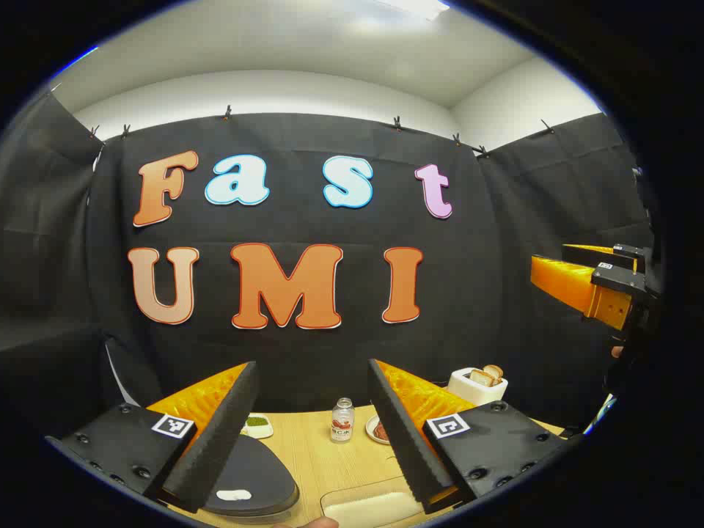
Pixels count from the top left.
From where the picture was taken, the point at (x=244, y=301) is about 27 inches away.
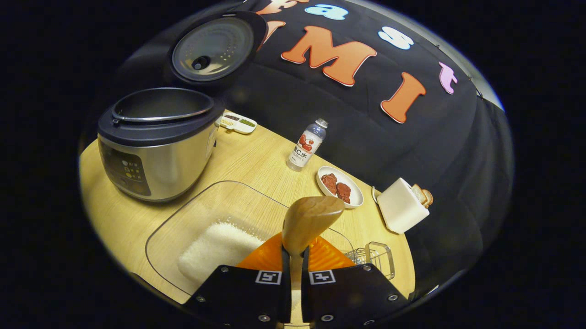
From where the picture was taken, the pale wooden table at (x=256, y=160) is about 16 inches away.
